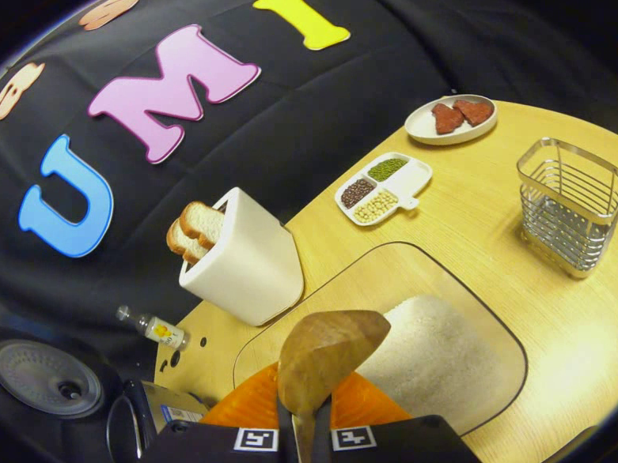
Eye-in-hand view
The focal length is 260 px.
Need depth of the white toaster at [240, 255] from the camera.
=> That's 0.301 meters.
please estimate depth for pixel [230, 321]
=> The depth is 0.454 meters.
If I drew a straight line from the white toaster at [240, 255] to the small bottle at [157, 329], how long would it be?
=> Close to 0.355 meters.
